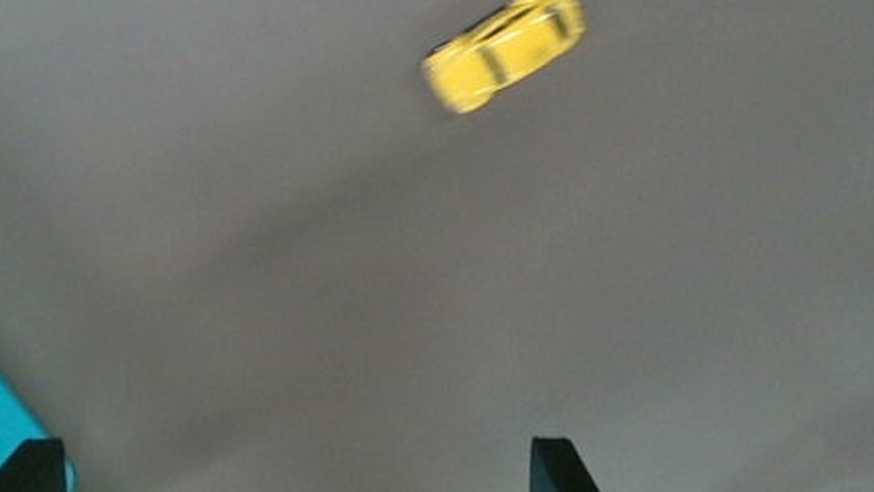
**Give the along-axis distance from the fingertip plane to the yellow car. Give it in m.**
0.343 m.

**does the gripper need to shift left to line up with the yellow car**
No.

